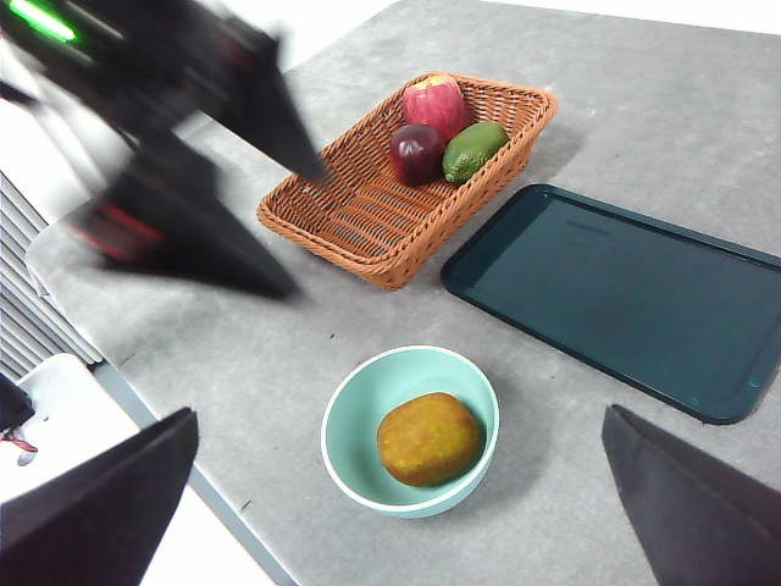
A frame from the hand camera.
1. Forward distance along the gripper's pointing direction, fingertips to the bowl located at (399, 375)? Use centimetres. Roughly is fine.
26
